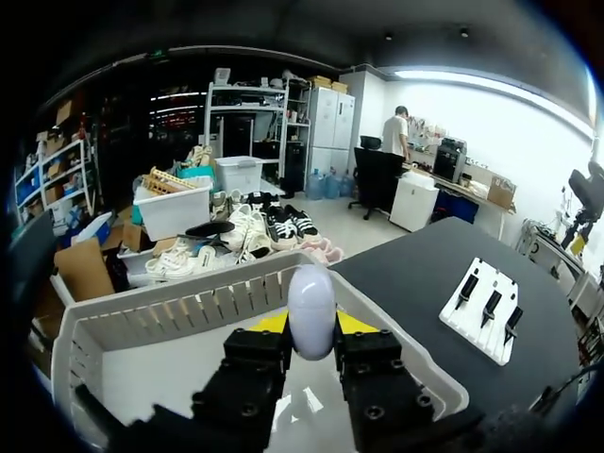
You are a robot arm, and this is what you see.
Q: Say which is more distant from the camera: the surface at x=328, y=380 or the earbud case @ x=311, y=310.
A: the surface at x=328, y=380
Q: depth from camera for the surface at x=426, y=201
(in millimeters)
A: approximately 2079 millimeters
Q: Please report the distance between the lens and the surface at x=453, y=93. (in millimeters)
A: approximately 2067 millimeters
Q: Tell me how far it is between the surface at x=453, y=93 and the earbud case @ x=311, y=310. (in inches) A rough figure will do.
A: approximately 154 inches
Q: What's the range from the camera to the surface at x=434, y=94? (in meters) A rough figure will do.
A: approximately 2.37 meters
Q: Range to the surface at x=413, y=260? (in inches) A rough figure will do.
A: approximately 15 inches
